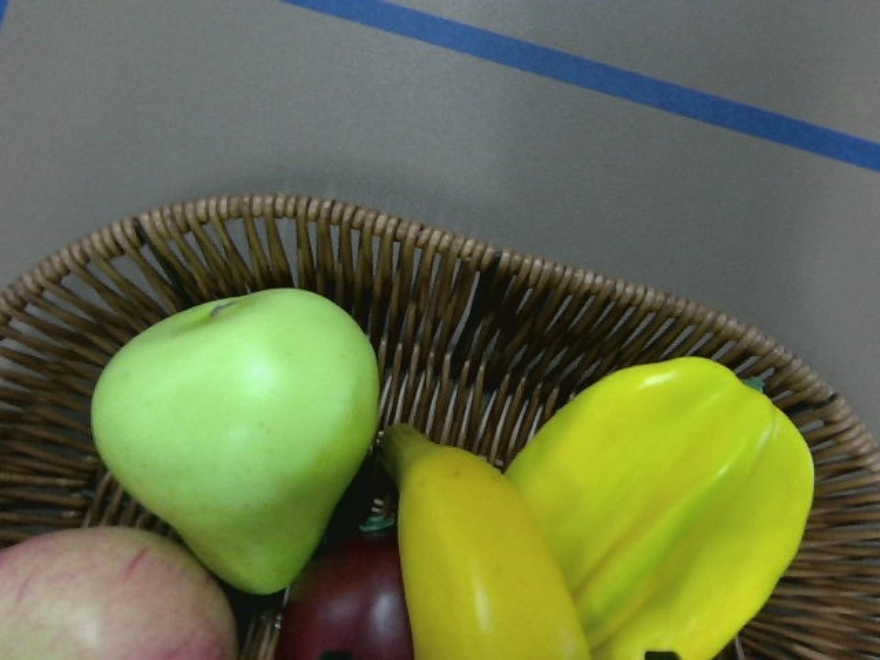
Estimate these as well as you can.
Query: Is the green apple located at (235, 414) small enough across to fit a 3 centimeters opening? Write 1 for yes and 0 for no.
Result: 0
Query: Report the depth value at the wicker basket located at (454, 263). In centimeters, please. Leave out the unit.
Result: 18.4
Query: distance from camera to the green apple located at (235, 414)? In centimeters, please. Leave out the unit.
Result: 15.1
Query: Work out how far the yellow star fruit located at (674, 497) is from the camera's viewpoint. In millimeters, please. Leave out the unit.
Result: 153
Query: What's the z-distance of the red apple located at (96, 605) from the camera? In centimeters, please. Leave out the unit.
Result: 15.0
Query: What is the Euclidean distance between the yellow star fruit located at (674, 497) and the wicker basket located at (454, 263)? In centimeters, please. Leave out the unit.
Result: 8.5
